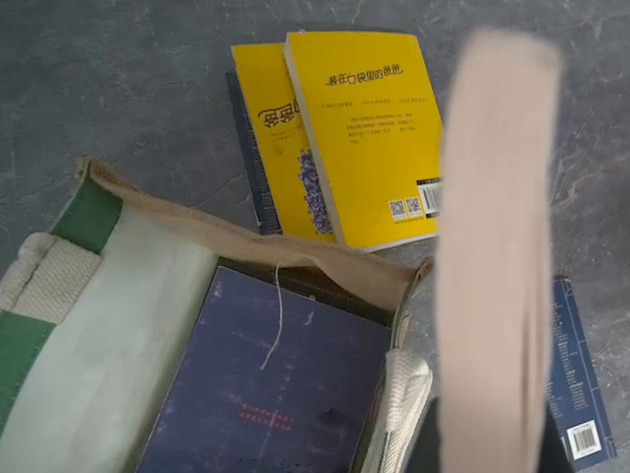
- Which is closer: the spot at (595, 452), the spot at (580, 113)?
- The spot at (595, 452)
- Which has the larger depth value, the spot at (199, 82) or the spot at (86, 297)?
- The spot at (199, 82)
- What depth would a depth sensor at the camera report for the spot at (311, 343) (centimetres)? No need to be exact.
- Approximately 33 cm
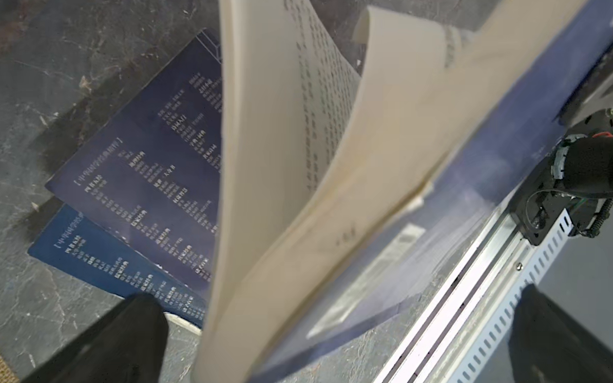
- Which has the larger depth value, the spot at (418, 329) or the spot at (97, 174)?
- The spot at (418, 329)
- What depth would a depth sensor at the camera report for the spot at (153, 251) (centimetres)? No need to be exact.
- Approximately 23 cm
